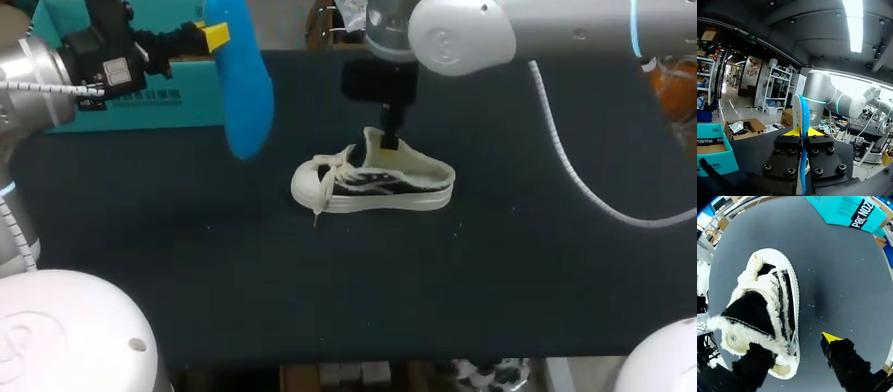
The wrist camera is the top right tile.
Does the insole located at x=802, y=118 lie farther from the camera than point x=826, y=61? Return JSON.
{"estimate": false}
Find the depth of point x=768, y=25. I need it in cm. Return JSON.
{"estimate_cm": 232.8}
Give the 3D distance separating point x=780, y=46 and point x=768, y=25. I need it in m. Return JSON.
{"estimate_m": 1.139}
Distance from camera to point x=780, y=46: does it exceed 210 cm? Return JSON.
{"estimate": true}
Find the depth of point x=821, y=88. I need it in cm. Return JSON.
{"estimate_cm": 29.1}
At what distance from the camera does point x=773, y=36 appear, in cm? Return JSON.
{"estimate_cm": 272.7}
